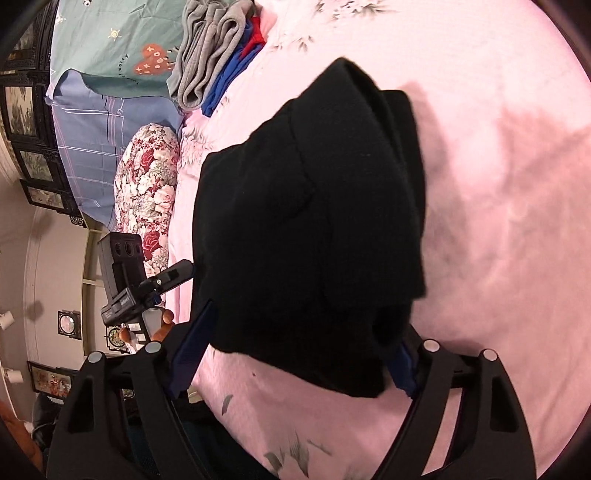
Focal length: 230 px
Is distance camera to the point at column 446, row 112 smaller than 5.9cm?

no

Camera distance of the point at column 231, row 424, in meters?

about 0.176m

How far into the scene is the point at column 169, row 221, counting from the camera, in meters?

about 0.609m

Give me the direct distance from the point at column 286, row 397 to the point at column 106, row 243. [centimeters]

about 26.0cm

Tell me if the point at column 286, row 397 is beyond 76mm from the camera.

yes

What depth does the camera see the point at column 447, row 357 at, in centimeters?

about 6.1cm

